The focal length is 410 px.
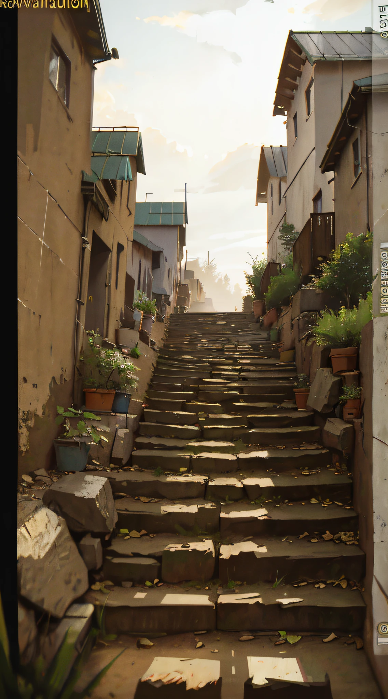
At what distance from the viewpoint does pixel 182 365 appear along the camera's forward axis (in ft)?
27.2

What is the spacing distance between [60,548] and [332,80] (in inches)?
480

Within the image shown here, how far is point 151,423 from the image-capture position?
5.94m

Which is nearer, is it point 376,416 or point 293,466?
point 376,416

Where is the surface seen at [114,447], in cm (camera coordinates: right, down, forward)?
(-95, 118, 488)

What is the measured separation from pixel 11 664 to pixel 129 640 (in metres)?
1.24

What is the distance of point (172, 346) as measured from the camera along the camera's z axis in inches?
392

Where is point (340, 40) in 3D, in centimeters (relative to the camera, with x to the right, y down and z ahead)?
(381, -804, 1056)

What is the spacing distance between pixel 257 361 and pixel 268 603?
5.35 metres

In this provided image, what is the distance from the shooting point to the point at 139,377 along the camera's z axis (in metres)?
6.61

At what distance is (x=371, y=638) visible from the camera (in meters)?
2.94

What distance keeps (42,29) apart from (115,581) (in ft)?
16.6

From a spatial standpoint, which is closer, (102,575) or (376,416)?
(376,416)

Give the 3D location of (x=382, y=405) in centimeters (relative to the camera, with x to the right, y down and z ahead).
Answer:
(130, 39, 280)

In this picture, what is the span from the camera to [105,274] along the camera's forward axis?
7.03m

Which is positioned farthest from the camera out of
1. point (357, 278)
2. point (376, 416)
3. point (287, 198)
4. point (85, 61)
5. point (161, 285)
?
point (161, 285)

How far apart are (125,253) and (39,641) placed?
7.00m

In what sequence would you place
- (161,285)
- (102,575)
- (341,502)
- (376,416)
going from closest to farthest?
(376,416), (102,575), (341,502), (161,285)

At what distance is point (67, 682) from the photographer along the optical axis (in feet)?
8.18

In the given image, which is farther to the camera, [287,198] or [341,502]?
[287,198]

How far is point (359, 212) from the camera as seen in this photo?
24.7 ft

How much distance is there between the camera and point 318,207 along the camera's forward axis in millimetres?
11117

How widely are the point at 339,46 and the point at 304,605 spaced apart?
12592 mm
